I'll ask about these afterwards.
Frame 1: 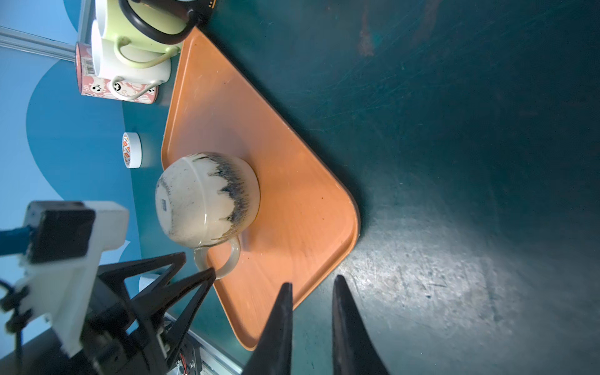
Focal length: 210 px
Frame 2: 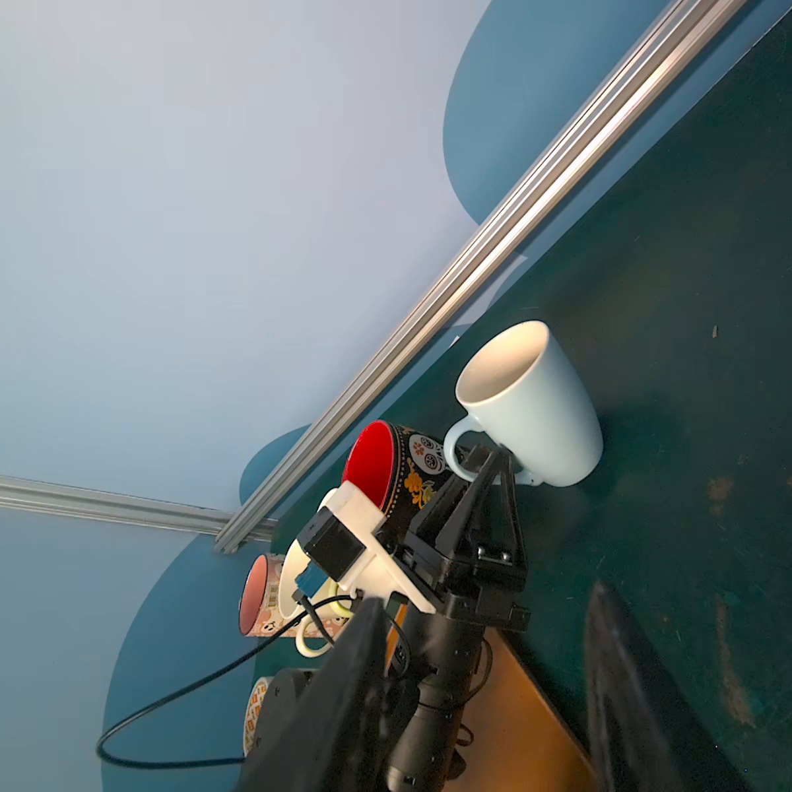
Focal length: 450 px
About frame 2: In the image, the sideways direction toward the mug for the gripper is right.
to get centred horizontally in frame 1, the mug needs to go right.
